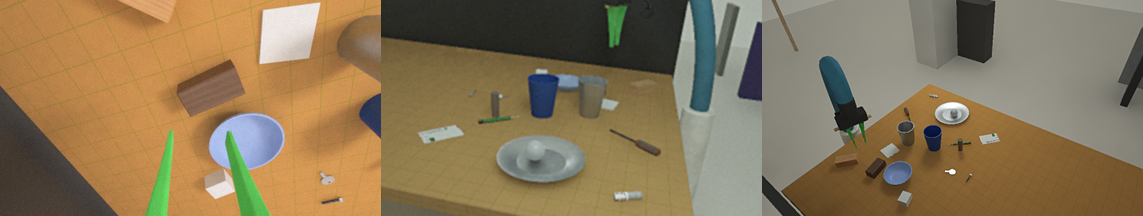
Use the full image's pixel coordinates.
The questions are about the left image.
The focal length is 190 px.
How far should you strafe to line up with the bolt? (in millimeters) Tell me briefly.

Maybe 300 millimetres to the right.

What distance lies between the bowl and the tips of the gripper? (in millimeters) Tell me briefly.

I'd put it at 210 millimetres.

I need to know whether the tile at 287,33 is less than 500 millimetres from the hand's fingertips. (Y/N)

Y.

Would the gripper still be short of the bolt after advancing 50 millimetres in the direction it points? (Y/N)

Y.

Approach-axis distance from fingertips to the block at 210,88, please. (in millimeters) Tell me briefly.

Roughly 112 millimetres.

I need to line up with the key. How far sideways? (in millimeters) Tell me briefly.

262 millimetres to the right, approximately.

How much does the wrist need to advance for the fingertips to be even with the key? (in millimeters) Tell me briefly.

The key is 131 millimetres ahead.

